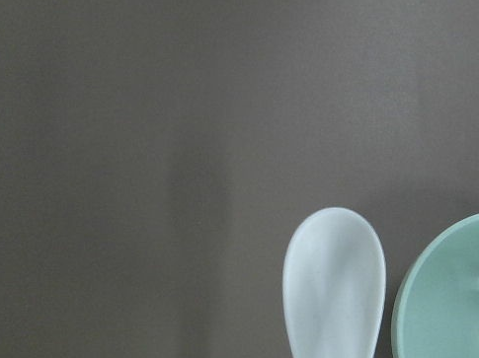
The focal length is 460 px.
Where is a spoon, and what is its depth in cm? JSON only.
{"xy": [335, 274], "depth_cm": 17.9}
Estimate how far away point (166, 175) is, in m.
0.279
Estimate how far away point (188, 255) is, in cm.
27.1
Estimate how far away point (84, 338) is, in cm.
25.4
